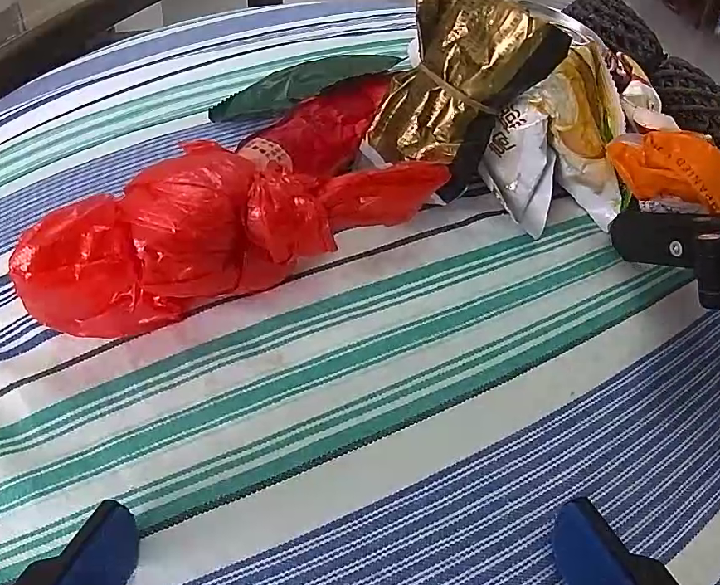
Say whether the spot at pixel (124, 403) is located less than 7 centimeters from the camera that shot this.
no

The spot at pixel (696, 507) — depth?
10.9 centimeters

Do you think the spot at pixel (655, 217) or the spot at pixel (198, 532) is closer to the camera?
the spot at pixel (198, 532)

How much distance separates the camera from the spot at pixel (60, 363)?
13.7 centimeters

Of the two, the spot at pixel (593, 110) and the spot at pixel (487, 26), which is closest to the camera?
the spot at pixel (487, 26)

